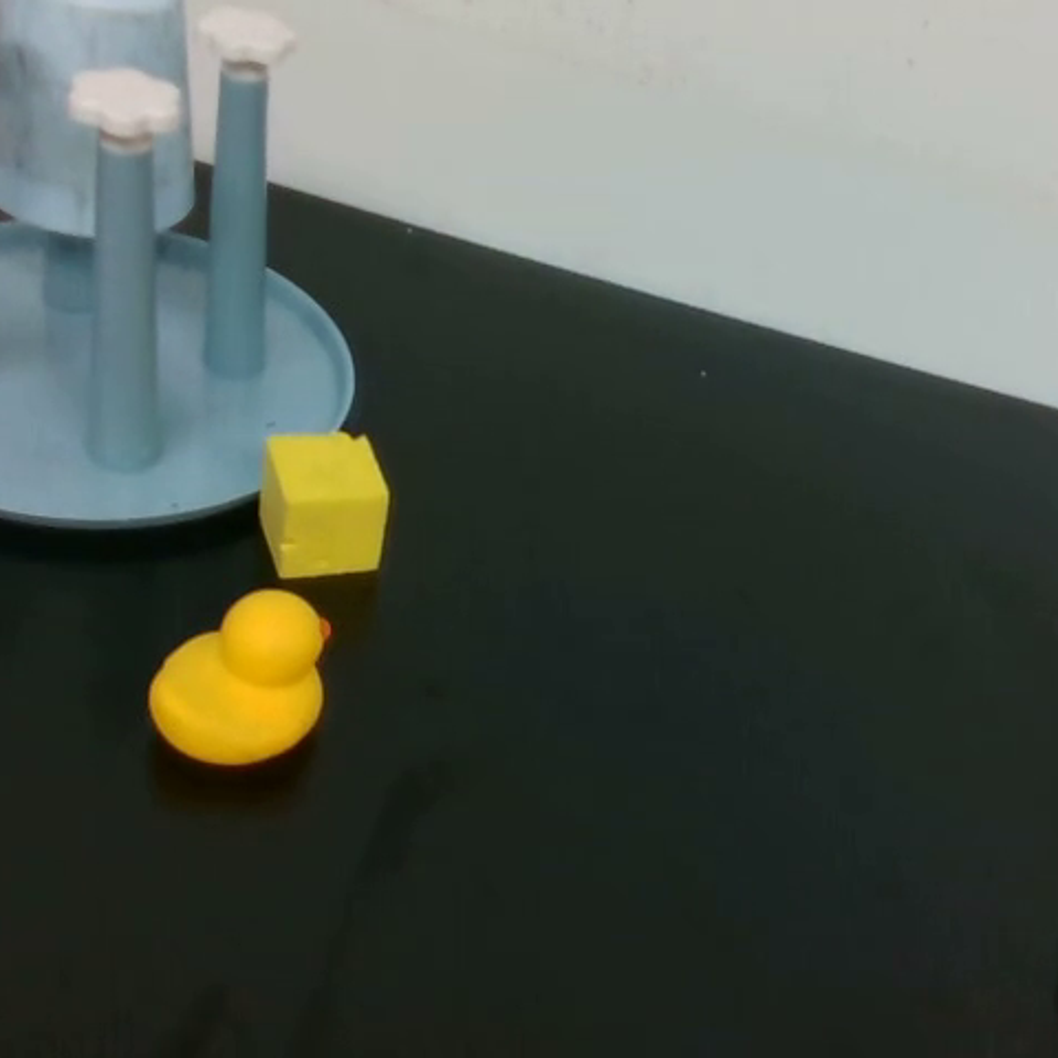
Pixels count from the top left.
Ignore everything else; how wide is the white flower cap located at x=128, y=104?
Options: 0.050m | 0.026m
0.026m
